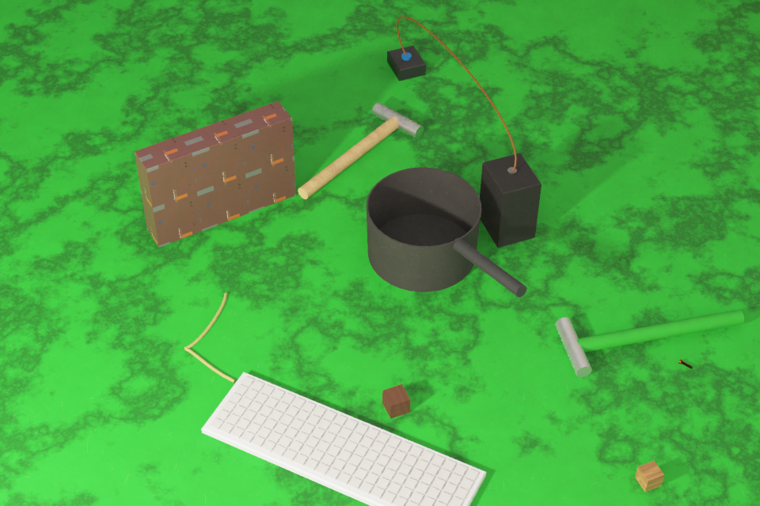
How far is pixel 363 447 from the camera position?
2119 mm

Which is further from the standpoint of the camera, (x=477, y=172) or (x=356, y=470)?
(x=477, y=172)

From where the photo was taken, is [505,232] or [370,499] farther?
[505,232]

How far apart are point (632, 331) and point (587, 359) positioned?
0.330ft

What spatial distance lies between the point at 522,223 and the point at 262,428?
2.019 feet

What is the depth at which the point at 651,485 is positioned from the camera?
207.9 cm

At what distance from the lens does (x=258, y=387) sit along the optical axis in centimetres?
220.1

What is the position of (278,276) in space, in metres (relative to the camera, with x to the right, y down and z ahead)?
(-0.179, 0.041, 2.395)

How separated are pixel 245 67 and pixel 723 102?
0.974 m

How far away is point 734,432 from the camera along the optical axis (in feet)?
7.103

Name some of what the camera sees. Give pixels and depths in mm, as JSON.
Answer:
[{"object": "hammer", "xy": [636, 335], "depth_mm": 2275}, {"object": "keyboard", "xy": [339, 449], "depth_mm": 2116}]

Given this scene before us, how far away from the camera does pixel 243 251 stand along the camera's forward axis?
2.436 m

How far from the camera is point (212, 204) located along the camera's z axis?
96.03 inches

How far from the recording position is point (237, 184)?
243.9 cm

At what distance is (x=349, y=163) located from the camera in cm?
257.9

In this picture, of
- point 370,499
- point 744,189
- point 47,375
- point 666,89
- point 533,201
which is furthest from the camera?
point 666,89

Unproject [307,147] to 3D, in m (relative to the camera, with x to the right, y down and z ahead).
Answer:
(-0.140, -0.205, 2.632)

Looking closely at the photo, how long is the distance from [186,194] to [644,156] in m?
0.885
